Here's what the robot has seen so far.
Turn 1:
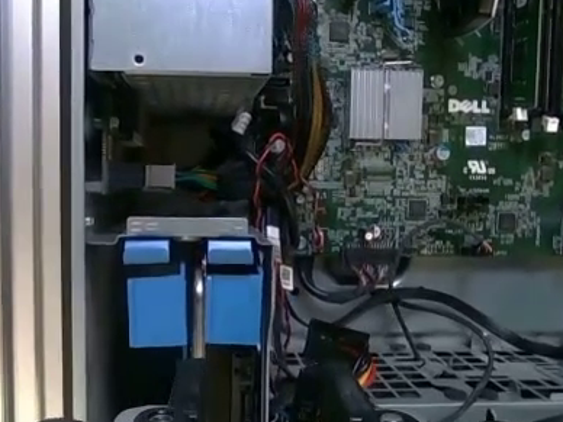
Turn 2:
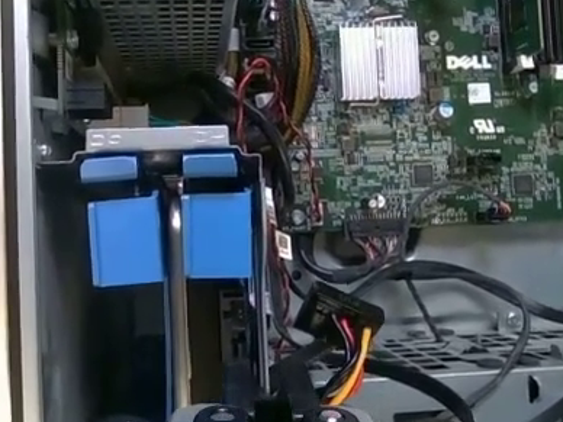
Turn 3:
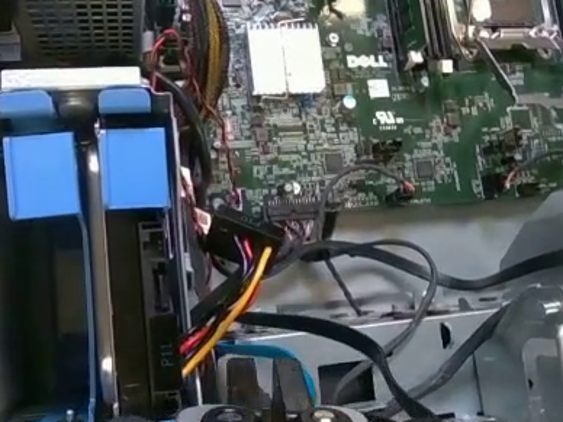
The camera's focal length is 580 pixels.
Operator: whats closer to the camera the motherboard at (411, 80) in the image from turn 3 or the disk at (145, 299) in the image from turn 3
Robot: The disk.
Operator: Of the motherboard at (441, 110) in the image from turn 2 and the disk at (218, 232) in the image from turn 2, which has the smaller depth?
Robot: The disk, it seems.
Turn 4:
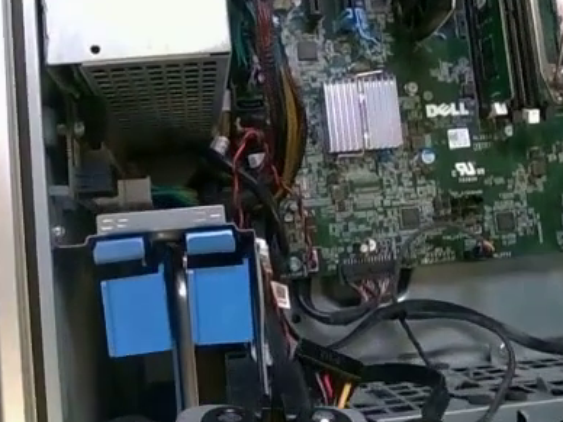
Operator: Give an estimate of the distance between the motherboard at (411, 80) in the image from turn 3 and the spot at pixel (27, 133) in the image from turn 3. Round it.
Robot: roughly 10 inches
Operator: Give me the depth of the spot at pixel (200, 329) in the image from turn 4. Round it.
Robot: Looks like 8 inches.
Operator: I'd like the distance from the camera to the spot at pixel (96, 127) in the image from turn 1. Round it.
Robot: About 9 inches from the camera.
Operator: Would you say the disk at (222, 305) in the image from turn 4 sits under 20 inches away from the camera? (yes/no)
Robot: Yes
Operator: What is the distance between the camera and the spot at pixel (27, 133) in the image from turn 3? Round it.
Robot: I'd say 7 inches.
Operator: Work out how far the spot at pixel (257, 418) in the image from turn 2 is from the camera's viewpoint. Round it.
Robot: Its depth is about 5 inches.
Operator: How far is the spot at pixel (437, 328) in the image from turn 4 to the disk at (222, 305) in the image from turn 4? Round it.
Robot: It's about 8 inches.
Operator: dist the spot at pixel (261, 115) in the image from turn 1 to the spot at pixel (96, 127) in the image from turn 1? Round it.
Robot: My estimate is 5 inches.
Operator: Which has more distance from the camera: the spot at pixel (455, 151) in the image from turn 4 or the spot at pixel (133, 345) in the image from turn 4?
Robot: The more distant is the spot at pixel (455, 151) in the image from turn 4.
